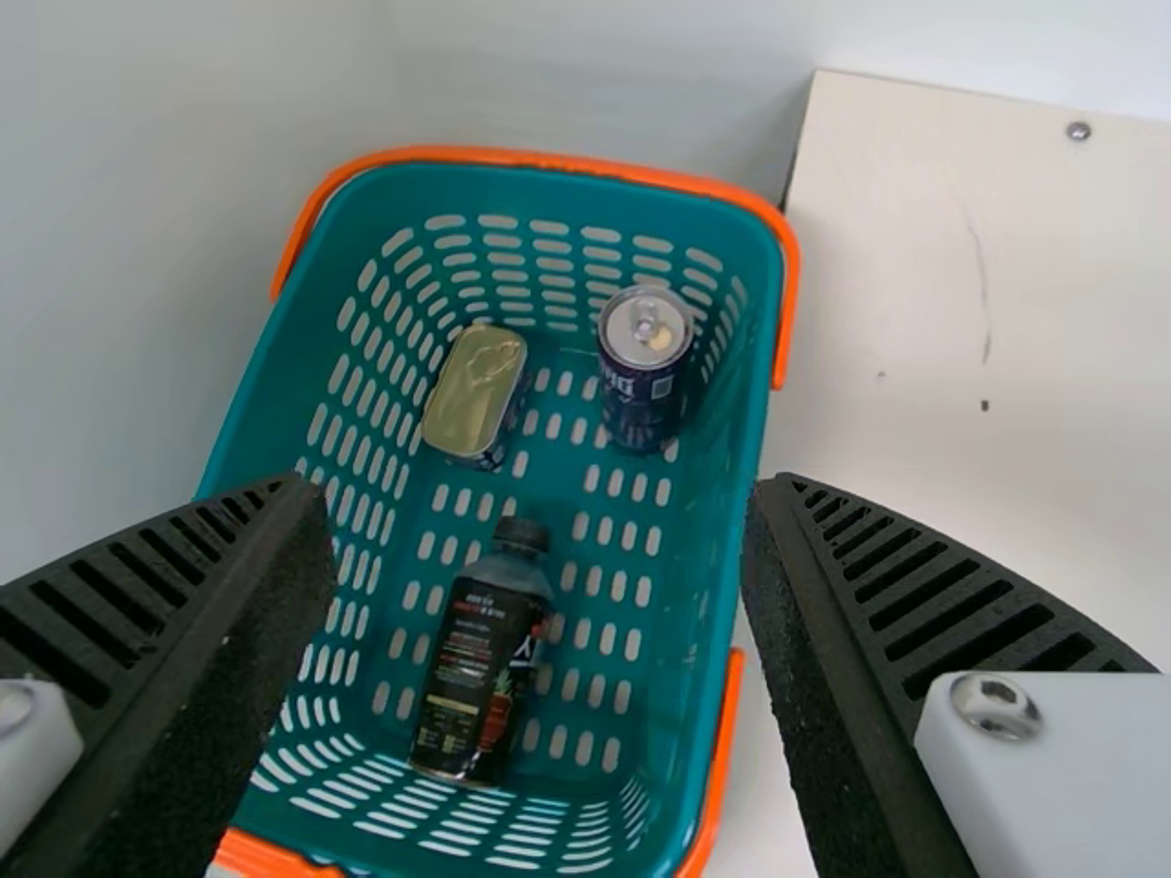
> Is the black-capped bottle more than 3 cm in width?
Yes.
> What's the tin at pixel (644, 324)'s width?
4.8 cm.
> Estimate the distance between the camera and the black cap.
47.1 cm.
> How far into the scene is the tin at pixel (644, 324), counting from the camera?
41.0 cm.
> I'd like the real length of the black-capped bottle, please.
16.0 cm.
